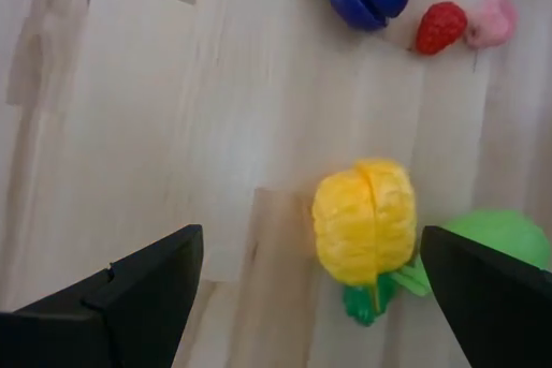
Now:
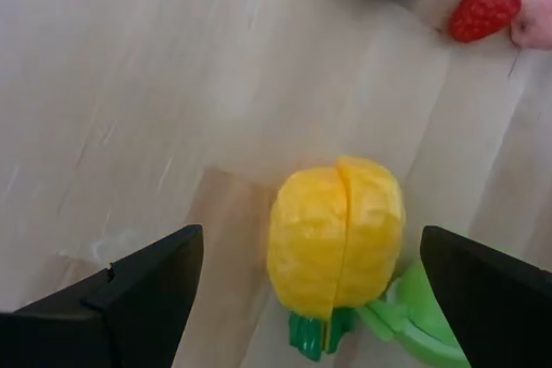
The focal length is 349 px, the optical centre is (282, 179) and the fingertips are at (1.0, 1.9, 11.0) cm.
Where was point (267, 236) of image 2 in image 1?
[313, 231]
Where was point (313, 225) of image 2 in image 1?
[348, 212]
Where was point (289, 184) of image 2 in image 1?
[322, 187]
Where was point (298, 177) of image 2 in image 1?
[328, 181]
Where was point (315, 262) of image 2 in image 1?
[355, 239]
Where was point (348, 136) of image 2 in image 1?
[358, 143]
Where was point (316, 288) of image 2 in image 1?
[360, 259]
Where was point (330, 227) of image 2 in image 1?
[361, 211]
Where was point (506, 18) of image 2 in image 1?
[457, 32]
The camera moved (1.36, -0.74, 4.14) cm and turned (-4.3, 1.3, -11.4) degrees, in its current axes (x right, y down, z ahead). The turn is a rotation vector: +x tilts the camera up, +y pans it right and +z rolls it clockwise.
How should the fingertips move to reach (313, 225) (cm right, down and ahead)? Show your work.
In image 1: (348, 212)
Lens distortion: small
Without the rotation = (348, 212) rotated by (4.3, -1.3, 11.4) degrees = (334, 197)
Disparity in y = 197 - 225 = -28 px
Pixels from centre = 197 - 179 = 18 px
Depth = (focal length · move down - pixels from centre · move ahead) / disparity = (349 · (-0.74) - 18 · 4.14) / (-28) = (-258.26 - 74.52) / (-28) = -332.78 / (-28) = 11.9 cm
Right of the camera = (x - centre x) · depth / focal length = (313 - 282) · 11.9 / 349 = 1.1 cm
Down from the camera = (y - centre y) · depth / focal length = (225 - 179) · 11.9 / 349 = 1.6 cm
Offset = (right, down, depth) - fingertips = (1.1, 1.6, 11.9) - (1.0, 1.9, 11.0) = (0.1, -0.3, 0.9) cm
Between the fingers? maybe
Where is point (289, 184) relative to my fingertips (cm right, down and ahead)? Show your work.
In image 1: (322, 187)
Lens distortion: small
Without the rotation = (322, 187) rotated by (4.3, -1.3, 11.4) degrees = (314, 168)
Disparity in x = 314 - 289 = 25 px
Pixels from centre = 314 - 282 = 32 px
Depth = (focal length · move right - pixels from centre · move ahead) / disparity = (349 · 1.36 - 32 · 4.14) / 25 = (474.64 - 132.48) / 25 = 342.16 / 25 = 13.7 cm
Right of the camera = (x - centre x) · depth / focal length = (289 - 282) · 13.7 / 349 = 0.3 cm
Down from the camera = (y - centre y) · depth / focal length = (184 - 179) · 13.7 / 349 = 0.2 cm
Offset = (right, down, depth) - fingertips = (0.3, 0.2, 13.7) - (1.0, 1.9, 11.0) = (-0.7, -1.7, 2.7) cm
Between the fingers? no
